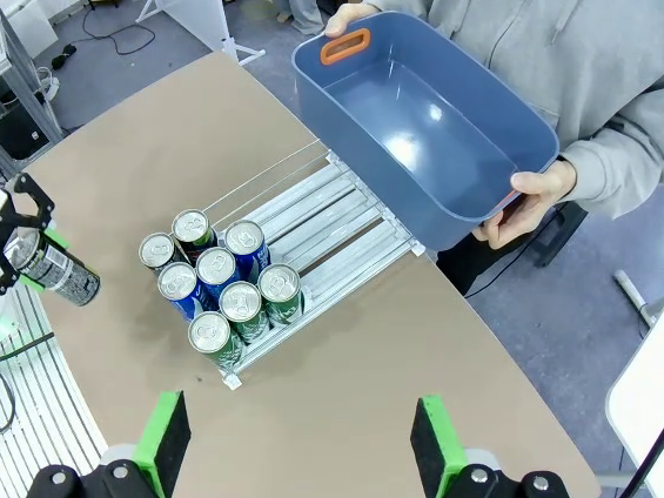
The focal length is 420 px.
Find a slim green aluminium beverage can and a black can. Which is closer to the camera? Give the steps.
Slim green aluminium beverage can: at (279, 284), depth ≈ 51.7 cm
Black can: at (56, 270), depth ≈ 43.3 cm
Compare the depths: 43.3 < 51.7
Answer: black can
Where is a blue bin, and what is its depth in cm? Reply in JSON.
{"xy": [423, 122], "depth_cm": 51.0}
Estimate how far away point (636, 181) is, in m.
0.415
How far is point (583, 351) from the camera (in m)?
1.461
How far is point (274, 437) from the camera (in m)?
0.586
